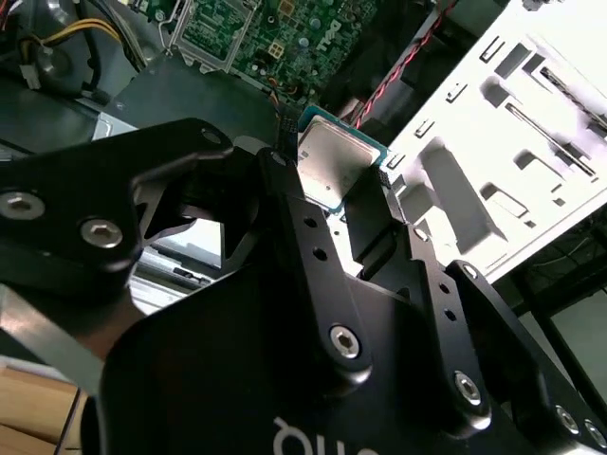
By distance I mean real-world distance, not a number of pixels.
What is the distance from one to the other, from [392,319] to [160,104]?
0.683 feet

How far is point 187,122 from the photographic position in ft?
0.357

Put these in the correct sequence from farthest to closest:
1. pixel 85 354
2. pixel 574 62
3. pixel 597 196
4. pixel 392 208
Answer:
pixel 597 196, pixel 574 62, pixel 392 208, pixel 85 354

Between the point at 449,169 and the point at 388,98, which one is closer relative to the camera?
the point at 388,98

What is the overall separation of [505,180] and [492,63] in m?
0.274

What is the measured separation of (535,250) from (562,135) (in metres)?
0.172

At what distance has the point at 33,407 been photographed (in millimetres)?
968

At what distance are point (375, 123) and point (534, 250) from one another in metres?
0.395

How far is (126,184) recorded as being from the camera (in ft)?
0.257

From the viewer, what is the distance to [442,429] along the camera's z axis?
7.1 centimetres

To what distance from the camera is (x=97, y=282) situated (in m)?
0.063

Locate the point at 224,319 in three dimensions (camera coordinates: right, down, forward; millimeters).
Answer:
(-14, 17, 69)

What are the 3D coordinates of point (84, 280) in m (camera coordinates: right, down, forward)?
(-0.036, 0.009, 0.062)

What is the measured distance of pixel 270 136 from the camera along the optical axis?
29.0 centimetres

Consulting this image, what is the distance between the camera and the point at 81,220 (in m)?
0.066

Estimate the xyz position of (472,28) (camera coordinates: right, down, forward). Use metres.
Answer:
(0.084, -0.097, 0.183)

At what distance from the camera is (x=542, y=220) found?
1.490 feet

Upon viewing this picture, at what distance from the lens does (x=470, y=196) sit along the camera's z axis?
320mm

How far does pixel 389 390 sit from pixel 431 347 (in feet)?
0.048

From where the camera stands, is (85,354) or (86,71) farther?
(86,71)

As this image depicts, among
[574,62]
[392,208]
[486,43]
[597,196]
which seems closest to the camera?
[392,208]

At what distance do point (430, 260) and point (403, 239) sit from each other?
0.012 meters

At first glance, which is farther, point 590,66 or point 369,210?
point 590,66
